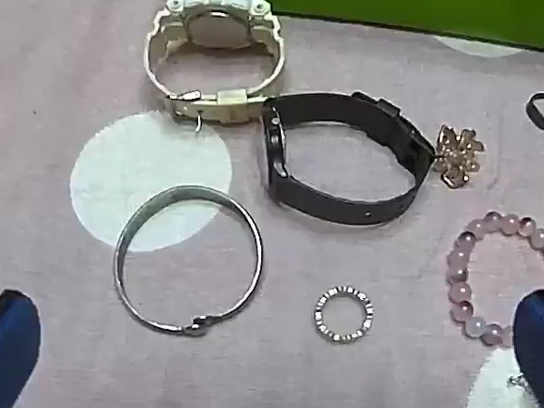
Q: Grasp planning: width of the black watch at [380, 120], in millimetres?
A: I'd say 69 millimetres.
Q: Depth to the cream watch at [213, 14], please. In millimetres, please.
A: About 259 millimetres from the camera.
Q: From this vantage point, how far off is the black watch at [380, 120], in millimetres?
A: 244 millimetres or so.
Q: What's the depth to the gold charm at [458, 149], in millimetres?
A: Somewhere near 235 millimetres.
